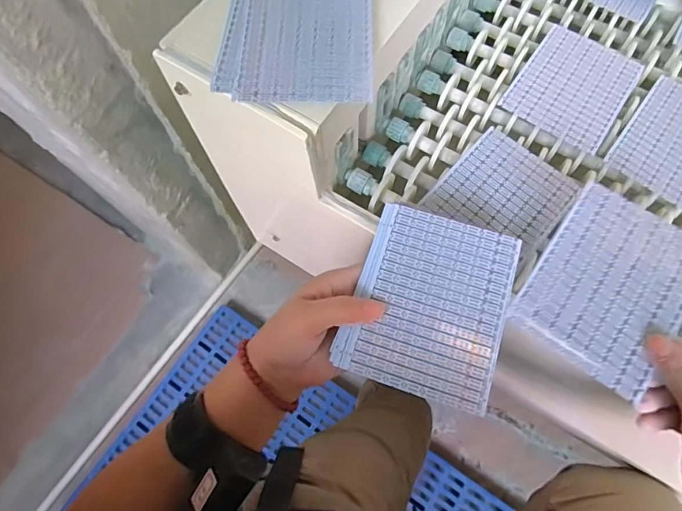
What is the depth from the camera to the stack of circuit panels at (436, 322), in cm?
33.7
